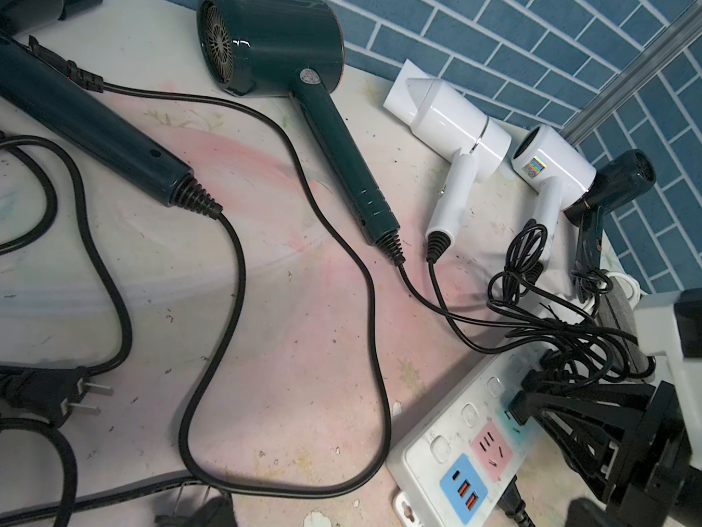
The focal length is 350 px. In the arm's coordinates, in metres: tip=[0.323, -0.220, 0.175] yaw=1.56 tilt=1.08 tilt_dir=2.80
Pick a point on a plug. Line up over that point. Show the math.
Plug: at (47, 392)
Spot straight below the gripper: (266, 509)
Offset right in the picture: about -0.120 m
Offset up in the picture: about 0.048 m
Picture right, in the arm's axes = (cos(yaw), sin(yaw)) = (cos(1.56), sin(1.56)) = (0.011, 1.000)
Picture up, in the arm's axes = (-sin(yaw), cos(yaw)) = (-1.000, 0.011)
Move = offset right * picture right + offset up * picture up = -0.120 * (0.011, 1.000) + 0.048 * (-1.000, 0.011) = (-0.049, -0.119) m
Goal = tip + move = (0.323, -0.220) + (-0.049, -0.119) = (0.274, -0.339) m
Distance to move = sqrt((-0.049)^2 + (-0.119)^2) = 0.129 m
Lined up before the move (within 0.02 m)? 0.129 >= 0.02, so no
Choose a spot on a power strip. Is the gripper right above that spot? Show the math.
Power strip: at (453, 464)
Spot straight below the gripper: (266, 509)
Offset right in the picture: about 0.122 m
Offset up in the picture: about 0.027 m
Picture right, in the arm's axes = (cos(yaw), sin(yaw)) = (cos(1.56), sin(1.56)) = (0.011, 1.000)
Picture up, in the arm's axes = (-sin(yaw), cos(yaw)) = (-1.000, 0.011)
Move = offset right * picture right + offset up * picture up = 0.122 * (0.011, 1.000) + 0.027 * (-1.000, 0.011) = (-0.026, 0.122) m
Goal = tip + move = (0.323, -0.220) + (-0.026, 0.122) = (0.297, -0.098) m
Distance to move = sqrt((-0.026)^2 + 0.122^2) = 0.125 m
Lined up (within 0.02 m)? 0.125 >= 0.02, so no
